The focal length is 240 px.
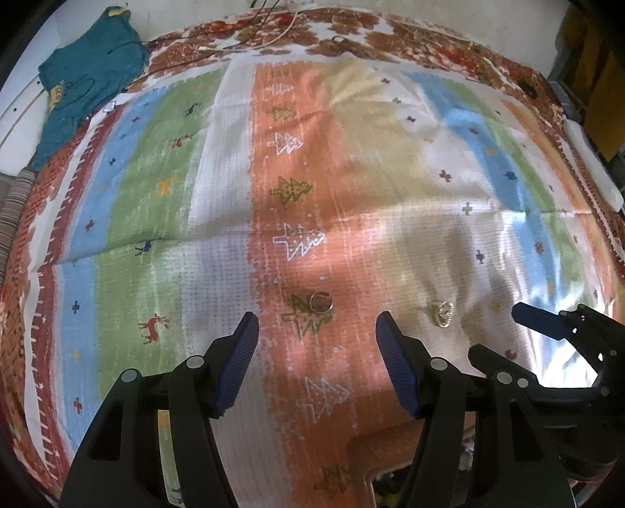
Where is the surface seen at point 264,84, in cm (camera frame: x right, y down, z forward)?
(-8.5, -28.3, 31.0)

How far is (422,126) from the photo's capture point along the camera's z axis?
29.3cm

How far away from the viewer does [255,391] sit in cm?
15.6

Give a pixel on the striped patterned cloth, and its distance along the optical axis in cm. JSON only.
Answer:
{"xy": [164, 164], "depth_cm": 23.8}

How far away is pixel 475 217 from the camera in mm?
231

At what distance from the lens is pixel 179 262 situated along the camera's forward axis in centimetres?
18.5

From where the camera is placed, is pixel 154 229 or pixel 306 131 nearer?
pixel 154 229

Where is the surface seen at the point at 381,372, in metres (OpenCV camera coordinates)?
(0.053, 0.093, 0.175)

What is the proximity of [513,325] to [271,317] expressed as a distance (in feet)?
0.809

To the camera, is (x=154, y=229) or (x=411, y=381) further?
(x=154, y=229)

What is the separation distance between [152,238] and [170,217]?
0.028 metres

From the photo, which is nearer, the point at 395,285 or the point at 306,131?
the point at 395,285

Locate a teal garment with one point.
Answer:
(84, 79)

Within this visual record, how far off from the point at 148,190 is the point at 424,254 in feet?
1.018

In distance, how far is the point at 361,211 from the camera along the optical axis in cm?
21.5

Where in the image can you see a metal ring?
(320, 303)

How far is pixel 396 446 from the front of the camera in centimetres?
14.5

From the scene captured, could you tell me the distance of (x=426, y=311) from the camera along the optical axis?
19.6 centimetres

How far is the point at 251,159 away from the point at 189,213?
0.092 m

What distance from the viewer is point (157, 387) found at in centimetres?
6.4
